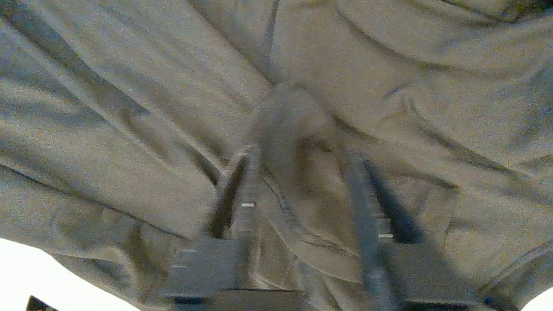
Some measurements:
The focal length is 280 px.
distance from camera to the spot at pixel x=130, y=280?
20.3 cm.
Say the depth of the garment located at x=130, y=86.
18.6 cm.
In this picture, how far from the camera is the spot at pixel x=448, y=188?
19.1 cm.
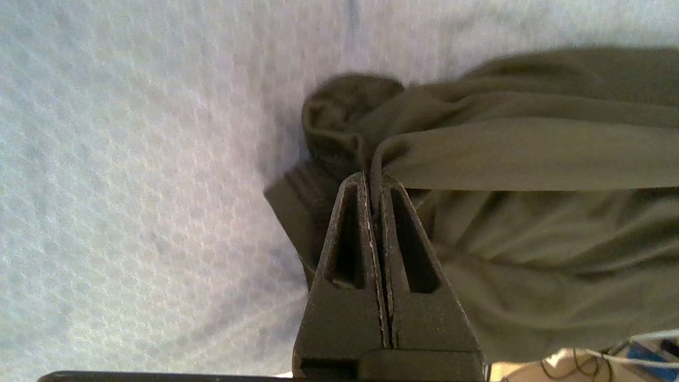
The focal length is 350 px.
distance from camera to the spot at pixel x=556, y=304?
20.1 cm.
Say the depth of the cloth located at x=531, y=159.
16.9 cm.
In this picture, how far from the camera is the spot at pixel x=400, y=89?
16.3 cm.
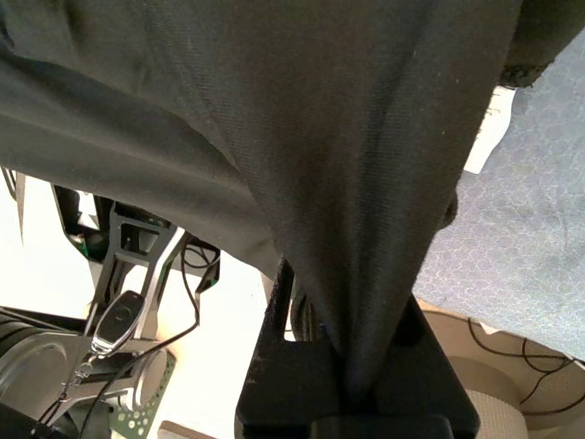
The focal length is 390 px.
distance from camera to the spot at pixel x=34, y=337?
39.4 cm.
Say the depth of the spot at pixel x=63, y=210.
74.9 cm.
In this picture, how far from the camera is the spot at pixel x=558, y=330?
20.7 cm.
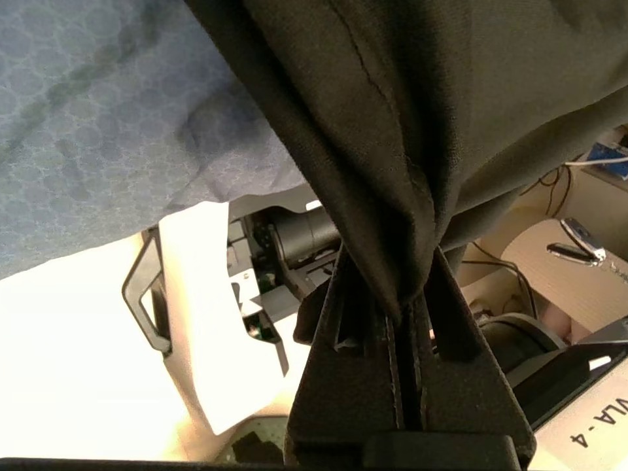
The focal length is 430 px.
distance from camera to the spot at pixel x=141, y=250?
57.9 cm.
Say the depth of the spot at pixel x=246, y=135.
15.9 cm.
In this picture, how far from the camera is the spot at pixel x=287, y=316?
78.0 cm.
